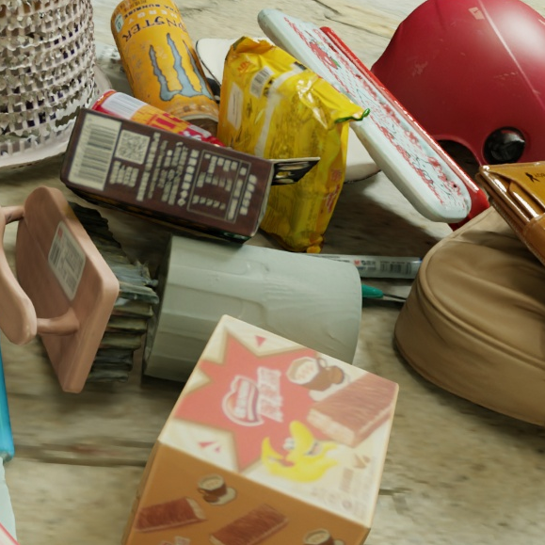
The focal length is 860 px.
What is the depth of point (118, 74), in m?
0.719
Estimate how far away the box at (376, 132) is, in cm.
64.5
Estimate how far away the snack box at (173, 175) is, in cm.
49.3
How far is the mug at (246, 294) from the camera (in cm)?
49.2
